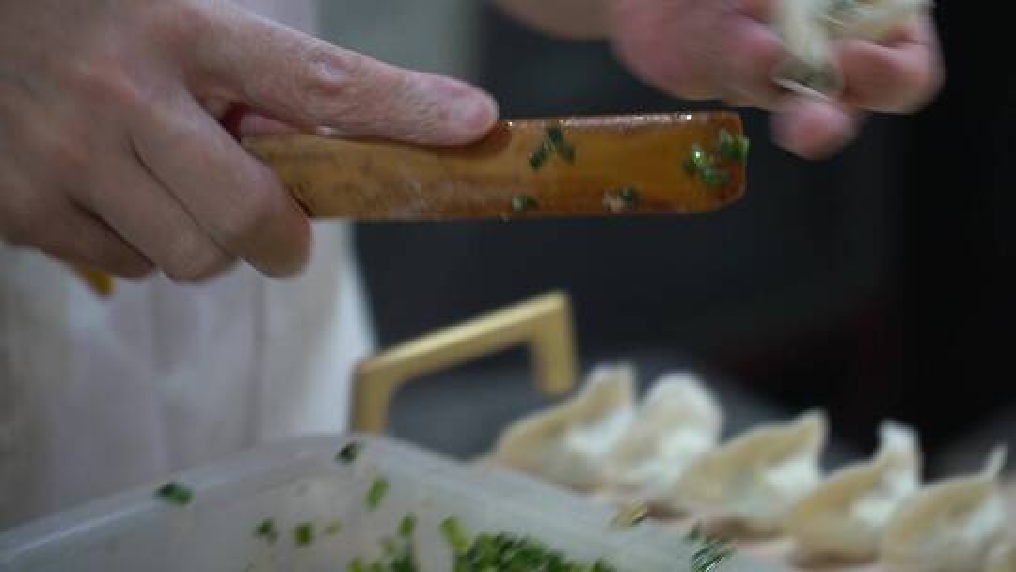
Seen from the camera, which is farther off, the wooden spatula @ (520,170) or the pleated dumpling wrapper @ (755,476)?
The pleated dumpling wrapper.
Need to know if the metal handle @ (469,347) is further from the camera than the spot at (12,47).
Yes.
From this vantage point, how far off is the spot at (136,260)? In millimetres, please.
677 mm.
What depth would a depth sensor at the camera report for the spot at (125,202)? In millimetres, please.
650 mm.
